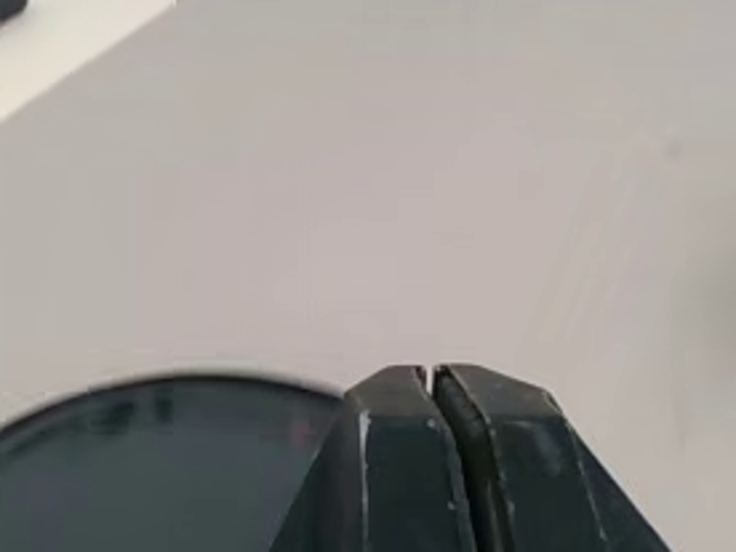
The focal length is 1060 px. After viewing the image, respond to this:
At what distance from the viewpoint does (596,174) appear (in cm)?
40.4

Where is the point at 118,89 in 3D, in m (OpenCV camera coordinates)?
(-0.120, -0.090, 0.508)

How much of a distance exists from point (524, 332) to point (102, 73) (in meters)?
0.293

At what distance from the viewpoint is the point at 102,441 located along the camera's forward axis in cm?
29.8

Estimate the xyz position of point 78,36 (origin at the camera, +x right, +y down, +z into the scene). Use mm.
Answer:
(-157, -131, 571)

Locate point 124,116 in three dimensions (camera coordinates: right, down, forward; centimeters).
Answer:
(-11.3, -7.4, 48.6)

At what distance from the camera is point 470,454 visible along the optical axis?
0.248 feet

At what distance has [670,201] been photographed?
38.7 centimetres

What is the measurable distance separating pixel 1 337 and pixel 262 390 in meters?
0.103

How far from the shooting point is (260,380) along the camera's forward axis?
1.030 feet

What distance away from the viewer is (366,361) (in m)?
0.325

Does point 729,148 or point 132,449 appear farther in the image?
point 729,148

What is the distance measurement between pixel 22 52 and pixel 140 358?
292 mm

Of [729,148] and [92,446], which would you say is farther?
[729,148]

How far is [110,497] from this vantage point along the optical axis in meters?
0.281

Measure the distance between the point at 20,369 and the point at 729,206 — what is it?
25.3cm

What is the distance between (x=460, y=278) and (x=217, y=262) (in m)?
0.088

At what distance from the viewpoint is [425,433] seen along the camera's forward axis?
0.076 metres

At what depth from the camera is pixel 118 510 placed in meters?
0.277
